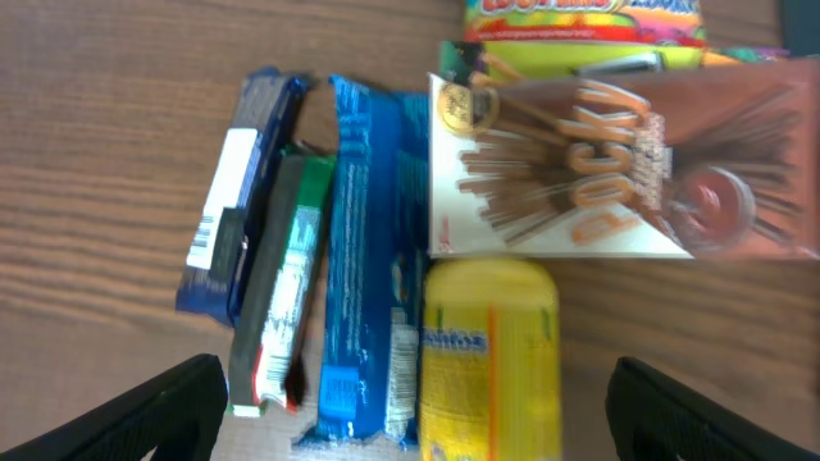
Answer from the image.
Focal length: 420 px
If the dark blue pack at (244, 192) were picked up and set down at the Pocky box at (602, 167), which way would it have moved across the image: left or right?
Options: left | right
right
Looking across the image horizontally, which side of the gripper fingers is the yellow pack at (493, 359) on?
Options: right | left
right
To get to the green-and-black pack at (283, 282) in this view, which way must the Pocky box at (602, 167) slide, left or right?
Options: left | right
left
